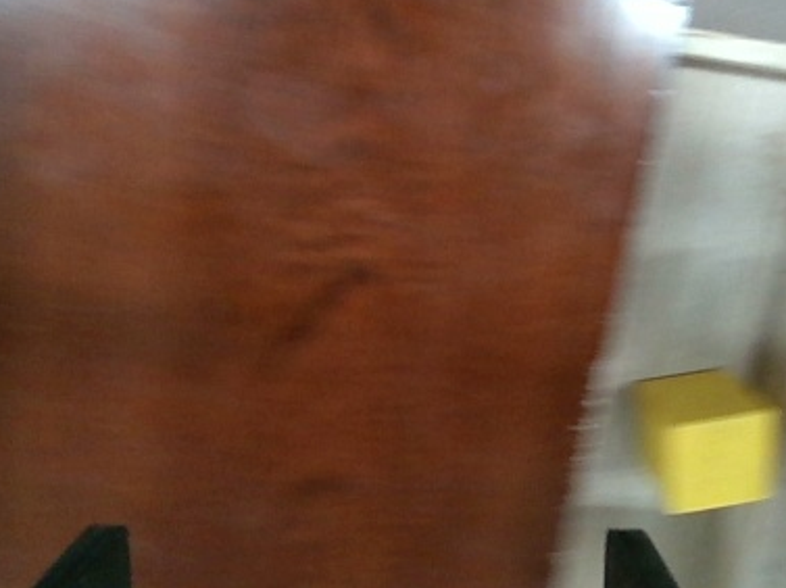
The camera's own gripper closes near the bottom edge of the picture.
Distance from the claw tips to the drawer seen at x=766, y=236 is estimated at 44.1 cm.
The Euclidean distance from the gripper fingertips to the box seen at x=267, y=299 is 14.9 cm.
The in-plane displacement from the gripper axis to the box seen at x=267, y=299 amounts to 4.5 cm left and 3.8 cm up.
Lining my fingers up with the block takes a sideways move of 15.6 cm right.
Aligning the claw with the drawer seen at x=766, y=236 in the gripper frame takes 23.8 cm right and 4.9 cm up.
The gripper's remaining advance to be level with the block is 23.7 cm.
